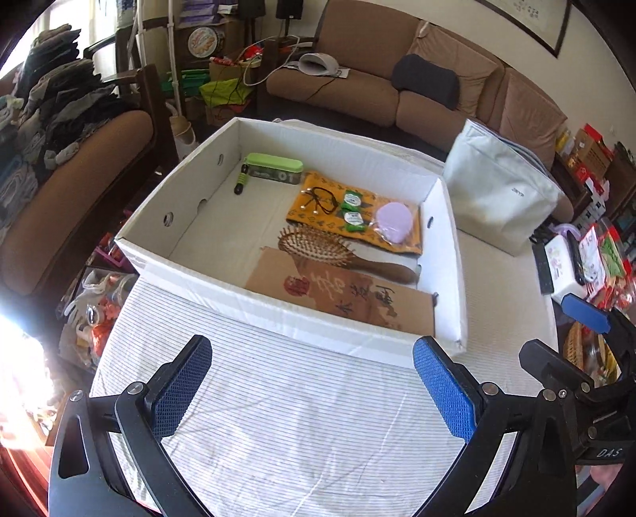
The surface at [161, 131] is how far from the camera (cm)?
~68.8 cm

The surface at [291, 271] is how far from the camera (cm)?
~28.6 cm

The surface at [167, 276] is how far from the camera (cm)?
~23.2 cm

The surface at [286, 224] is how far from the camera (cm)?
~39.1 cm

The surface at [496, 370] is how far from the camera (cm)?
~30.1 cm

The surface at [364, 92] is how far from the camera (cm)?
~87.8 cm

